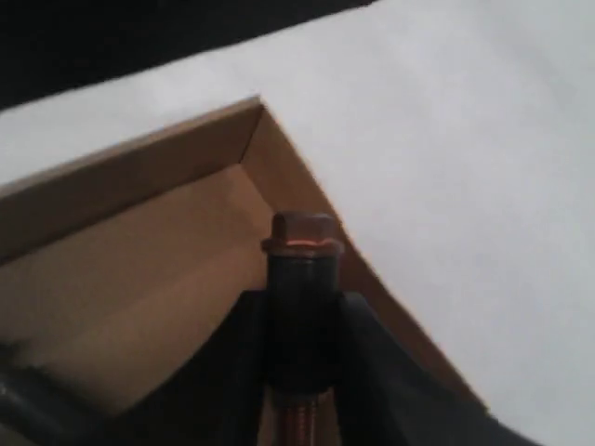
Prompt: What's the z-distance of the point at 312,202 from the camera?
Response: Measured from the camera, the point at 312,202 is 166 mm away.

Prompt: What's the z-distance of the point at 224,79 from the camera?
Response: Measured from the camera, the point at 224,79 is 205 mm away.

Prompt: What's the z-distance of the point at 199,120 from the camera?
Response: Measured from the camera, the point at 199,120 is 137 mm away.

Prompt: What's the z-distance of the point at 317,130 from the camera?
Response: Measured from the camera, the point at 317,130 is 216 mm away.

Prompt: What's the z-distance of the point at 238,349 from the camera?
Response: Measured from the camera, the point at 238,349 is 86 mm away.

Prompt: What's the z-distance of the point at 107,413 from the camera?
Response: Measured from the camera, the point at 107,413 is 149 mm away.

